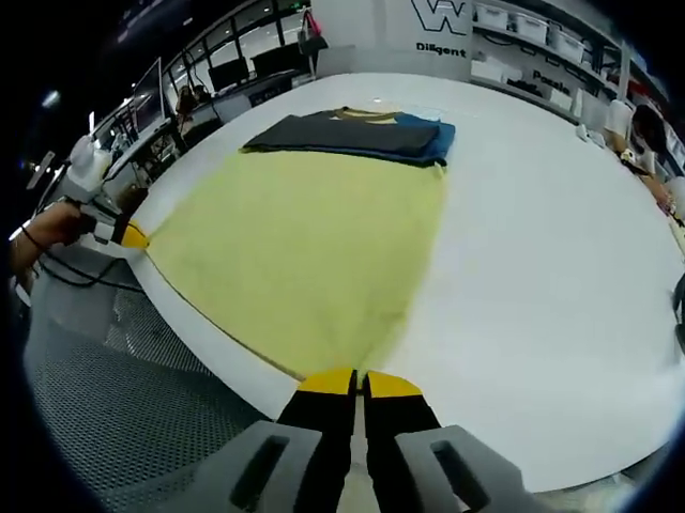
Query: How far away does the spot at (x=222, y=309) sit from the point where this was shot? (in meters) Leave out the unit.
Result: 0.16
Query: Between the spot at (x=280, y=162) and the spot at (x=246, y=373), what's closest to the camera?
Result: spot at (x=246, y=373)
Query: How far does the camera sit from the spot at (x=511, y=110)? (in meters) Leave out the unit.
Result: 0.42
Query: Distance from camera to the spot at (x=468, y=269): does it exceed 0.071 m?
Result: Yep.
